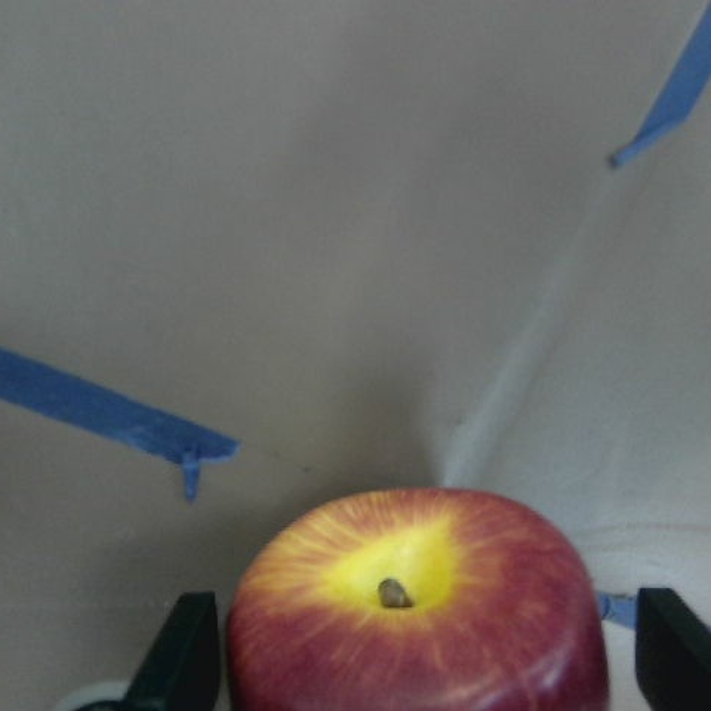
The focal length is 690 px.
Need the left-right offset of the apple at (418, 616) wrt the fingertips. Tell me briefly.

Roughly 0.003 meters left.

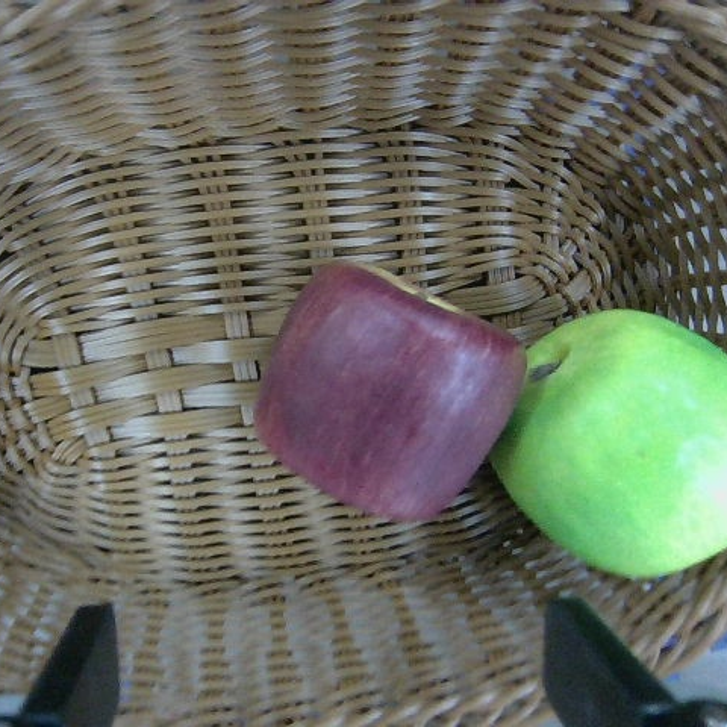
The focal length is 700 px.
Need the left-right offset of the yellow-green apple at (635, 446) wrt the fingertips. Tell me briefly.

Roughly 0.093 meters right.

